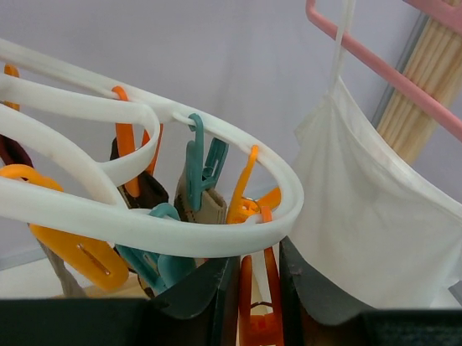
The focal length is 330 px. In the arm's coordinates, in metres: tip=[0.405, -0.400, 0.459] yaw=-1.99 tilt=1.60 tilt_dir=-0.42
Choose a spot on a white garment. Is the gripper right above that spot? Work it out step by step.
White garment: pixel (384, 234)
Where the gripper would land: (257, 243)
Error right in the picture ~ 0.148 m
Error up in the picture ~ 0.121 m
Picture right, in the arm's axes = (cos(yaw), sin(yaw)) = (cos(-1.99), sin(-1.99)) = (-0.407, -0.913)
Picture up, in the arm's axes = (-sin(yaw), cos(yaw)) = (0.913, -0.407)
Move = error right * picture right + error up * picture up = 0.148 * (-0.407, -0.913) + 0.121 * (0.913, -0.407) = (0.050, -0.184) m
Target = tip + move = (0.405, -0.400) + (0.050, -0.184) = (0.455, -0.584) m
Distance to move = sqrt(0.050**2 + (-0.184)**2) = 0.191 m
Lined up (within 0.02 m)? 0.191 >= 0.02, so no
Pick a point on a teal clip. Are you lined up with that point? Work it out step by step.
Teal clip: pixel (196, 180)
Where the gripper would land: (257, 243)
Error right in the picture ~ -0.035 m
Error up in the picture ~ 0.049 m
Picture right, in the arm's axes = (cos(yaw), sin(yaw)) = (cos(-1.99), sin(-1.99)) = (-0.407, -0.913)
Picture up, in the arm's axes = (-sin(yaw), cos(yaw)) = (0.913, -0.407)
Move = error right * picture right + error up * picture up = -0.035 * (-0.407, -0.913) + 0.049 * (0.913, -0.407) = (0.059, 0.012) m
Target = tip + move = (0.405, -0.400) + (0.059, 0.012) = (0.464, -0.388) m
Distance to move = sqrt(0.059**2 + 0.012**2) = 0.060 m
Lined up (within 0.02 m)? 0.060 >= 0.02, so no
